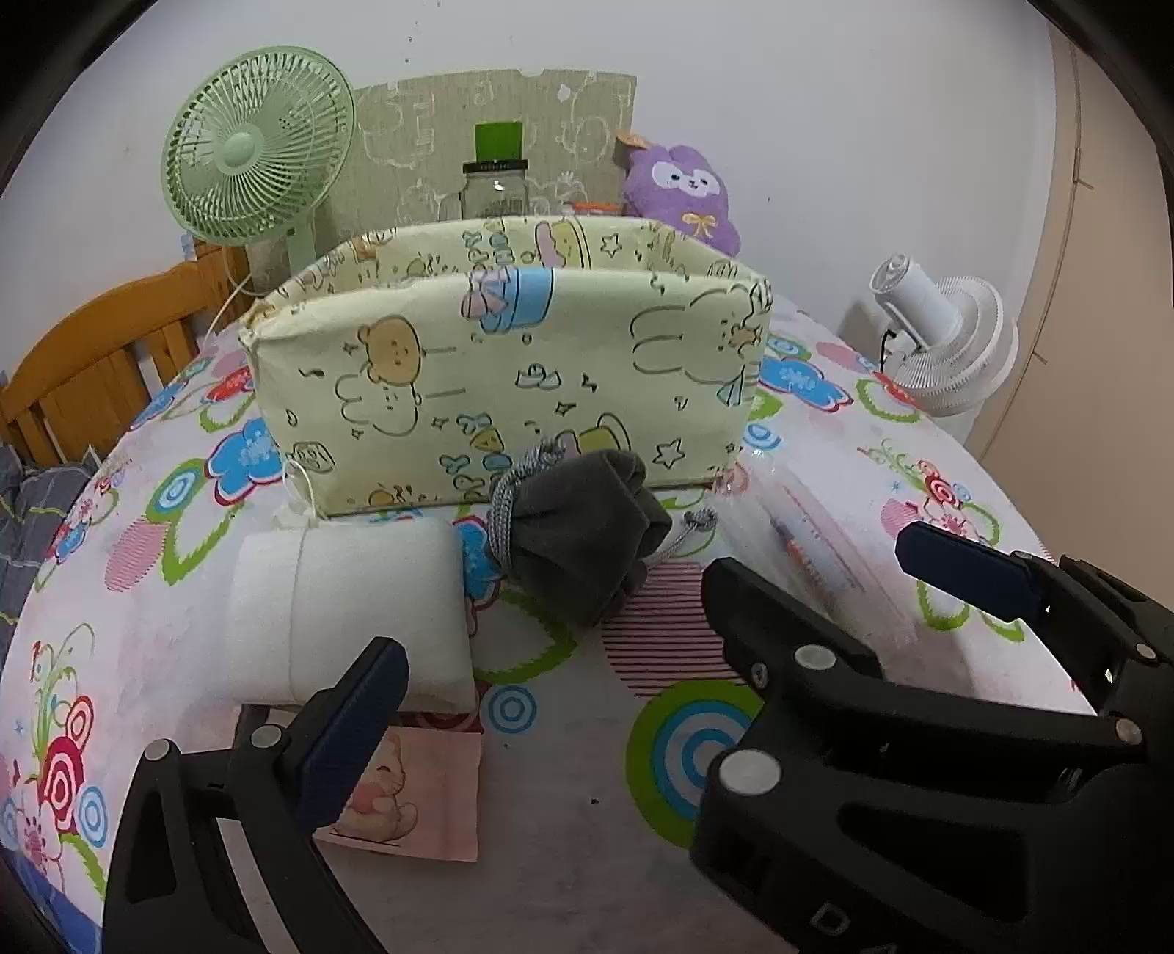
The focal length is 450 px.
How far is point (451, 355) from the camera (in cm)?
13.4
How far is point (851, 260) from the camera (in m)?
0.622
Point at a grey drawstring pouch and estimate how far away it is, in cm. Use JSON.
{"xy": [588, 536], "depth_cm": 13.2}
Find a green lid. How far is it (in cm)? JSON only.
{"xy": [499, 141], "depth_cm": 34.5}
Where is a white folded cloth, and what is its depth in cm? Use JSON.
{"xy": [345, 610], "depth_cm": 12.0}
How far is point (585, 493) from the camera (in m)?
0.130
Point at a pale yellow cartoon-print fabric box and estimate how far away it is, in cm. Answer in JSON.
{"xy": [514, 368], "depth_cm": 14.4}
